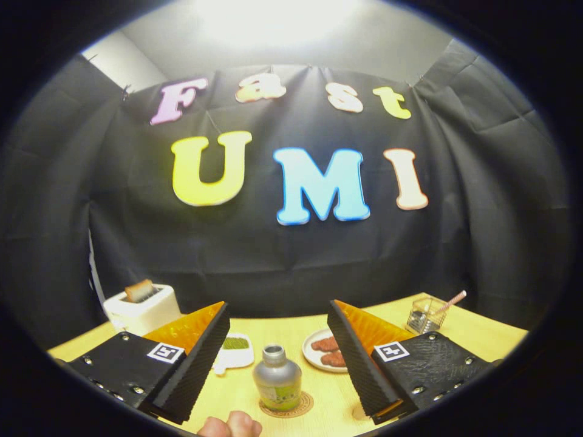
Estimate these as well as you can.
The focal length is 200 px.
Hey, which is nearer the camera, the toaster at <142, 309> or the spot at <426, 314>?
toaster
I'd like to know the distance between the toaster at <142, 309> and the plate at <316, 355>. Measure in cm. Number only.
36.3
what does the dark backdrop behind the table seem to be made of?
black fabric
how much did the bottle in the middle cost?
i can't tell its price from a photo.
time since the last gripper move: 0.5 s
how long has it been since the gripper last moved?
it's been 0.5 s since the last gripper move.
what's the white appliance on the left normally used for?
it's a toaster, so it's for browning slices of bread.
